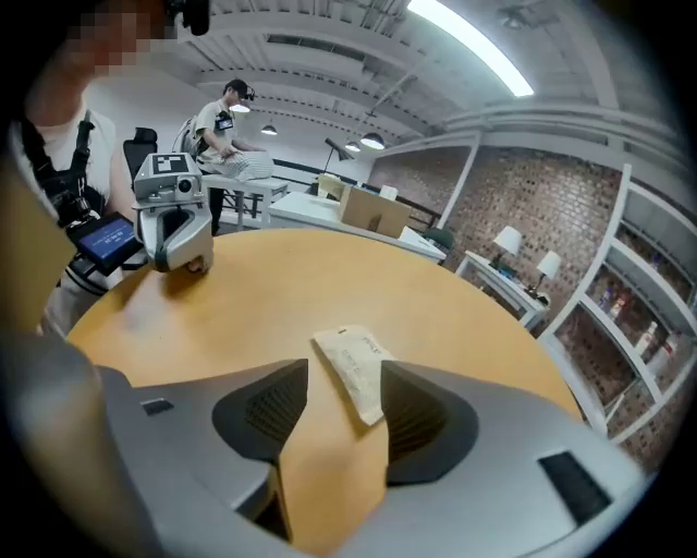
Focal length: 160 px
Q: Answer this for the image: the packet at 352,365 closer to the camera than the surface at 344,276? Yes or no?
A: Yes
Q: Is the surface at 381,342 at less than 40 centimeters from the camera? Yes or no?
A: Yes
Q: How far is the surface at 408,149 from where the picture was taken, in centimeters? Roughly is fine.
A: I'd say 344 centimeters.
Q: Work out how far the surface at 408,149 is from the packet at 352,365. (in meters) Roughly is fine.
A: Close to 4.95 meters.
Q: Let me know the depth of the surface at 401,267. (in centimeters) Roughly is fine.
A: 43 centimeters, roughly.
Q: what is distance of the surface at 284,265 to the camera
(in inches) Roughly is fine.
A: It's 11 inches away.
